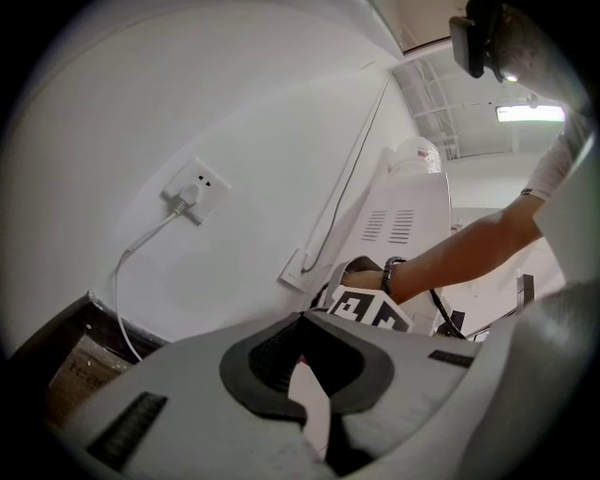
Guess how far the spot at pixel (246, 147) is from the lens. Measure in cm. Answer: 24.7 cm
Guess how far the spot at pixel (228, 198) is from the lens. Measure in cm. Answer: 23.9 cm
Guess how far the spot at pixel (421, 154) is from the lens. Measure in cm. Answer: 47.5 cm
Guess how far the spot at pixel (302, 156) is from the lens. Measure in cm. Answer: 32.9 cm
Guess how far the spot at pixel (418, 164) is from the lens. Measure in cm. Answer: 45.0 cm
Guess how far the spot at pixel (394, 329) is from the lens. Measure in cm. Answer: 11.0 cm
